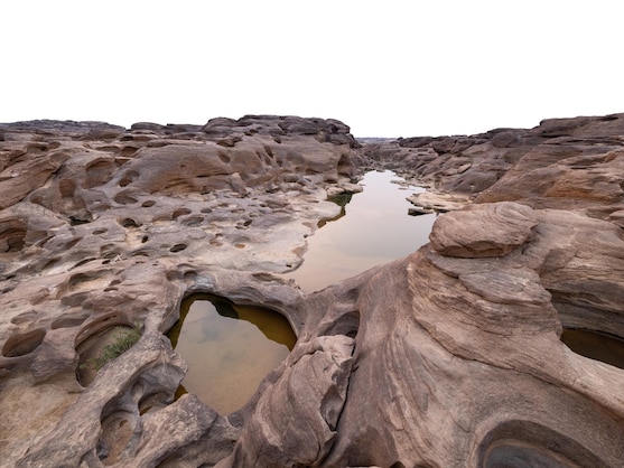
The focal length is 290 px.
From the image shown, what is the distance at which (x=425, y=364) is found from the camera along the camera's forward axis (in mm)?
3908

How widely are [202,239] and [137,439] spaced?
8.21m

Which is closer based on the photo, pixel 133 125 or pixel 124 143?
pixel 124 143

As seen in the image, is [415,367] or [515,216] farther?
[515,216]

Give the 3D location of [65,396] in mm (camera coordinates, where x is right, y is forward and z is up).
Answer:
(-4315, 5232, -2865)

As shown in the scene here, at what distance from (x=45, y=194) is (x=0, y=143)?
204 inches

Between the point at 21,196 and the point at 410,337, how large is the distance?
17145 mm

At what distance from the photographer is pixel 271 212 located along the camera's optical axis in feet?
54.2

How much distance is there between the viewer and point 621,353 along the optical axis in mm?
5966

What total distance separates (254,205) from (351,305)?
40.1ft

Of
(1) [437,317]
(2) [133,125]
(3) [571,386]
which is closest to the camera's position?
(3) [571,386]

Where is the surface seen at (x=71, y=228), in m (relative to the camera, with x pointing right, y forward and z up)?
(-9.24, 11.46, 0.19)

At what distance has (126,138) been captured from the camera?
2084 cm

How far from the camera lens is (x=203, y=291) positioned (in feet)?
29.1

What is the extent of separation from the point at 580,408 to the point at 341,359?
2957 mm

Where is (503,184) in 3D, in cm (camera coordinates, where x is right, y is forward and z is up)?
(961, 1394, 249)

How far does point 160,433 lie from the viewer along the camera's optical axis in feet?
14.7

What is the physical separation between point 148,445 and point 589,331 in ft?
30.8

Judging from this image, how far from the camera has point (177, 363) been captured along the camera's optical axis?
610 centimetres

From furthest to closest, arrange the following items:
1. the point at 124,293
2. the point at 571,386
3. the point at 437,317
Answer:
the point at 124,293 > the point at 437,317 > the point at 571,386

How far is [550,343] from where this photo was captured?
364 cm

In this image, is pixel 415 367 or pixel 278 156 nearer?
pixel 415 367

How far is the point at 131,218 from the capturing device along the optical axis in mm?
13511
